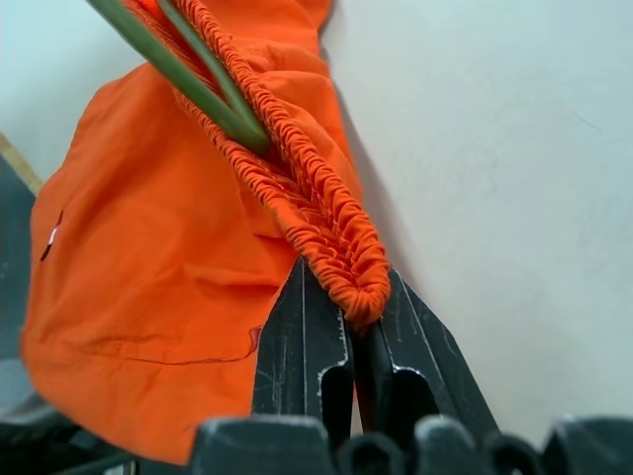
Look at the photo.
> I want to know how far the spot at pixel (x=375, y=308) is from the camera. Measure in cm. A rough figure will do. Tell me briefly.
7 cm.
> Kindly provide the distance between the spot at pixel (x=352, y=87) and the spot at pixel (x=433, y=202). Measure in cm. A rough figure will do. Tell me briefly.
Around 10 cm, point to point.
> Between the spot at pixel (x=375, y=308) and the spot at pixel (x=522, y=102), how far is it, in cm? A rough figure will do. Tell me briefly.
About 21 cm.
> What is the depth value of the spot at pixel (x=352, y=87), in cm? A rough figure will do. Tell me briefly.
Roughly 26 cm from the viewpoint.
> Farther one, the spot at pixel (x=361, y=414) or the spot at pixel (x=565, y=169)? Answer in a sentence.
It would be the spot at pixel (x=565, y=169).
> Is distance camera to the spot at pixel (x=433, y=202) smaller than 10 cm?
no
